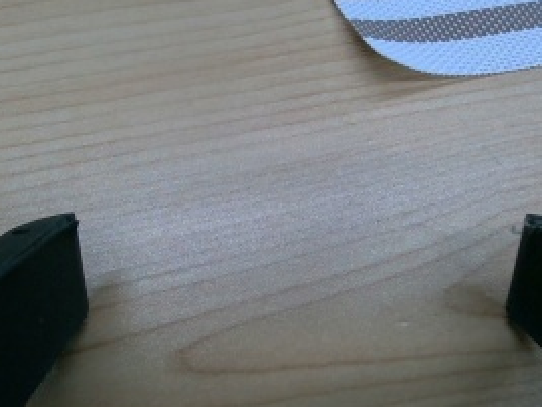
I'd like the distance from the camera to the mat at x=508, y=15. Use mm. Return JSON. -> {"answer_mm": 140}
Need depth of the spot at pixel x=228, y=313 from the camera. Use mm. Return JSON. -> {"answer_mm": 96}
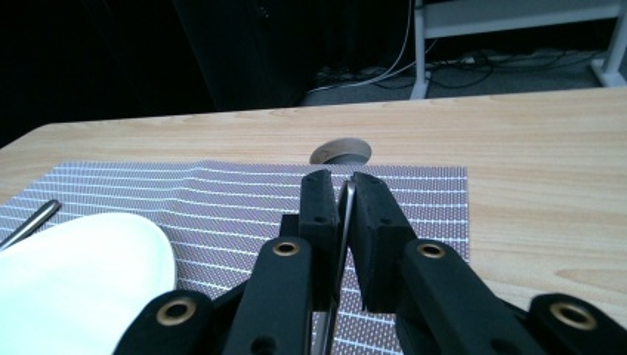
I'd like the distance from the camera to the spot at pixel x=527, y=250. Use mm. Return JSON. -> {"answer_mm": 158}
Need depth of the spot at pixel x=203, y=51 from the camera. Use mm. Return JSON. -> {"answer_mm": 1311}
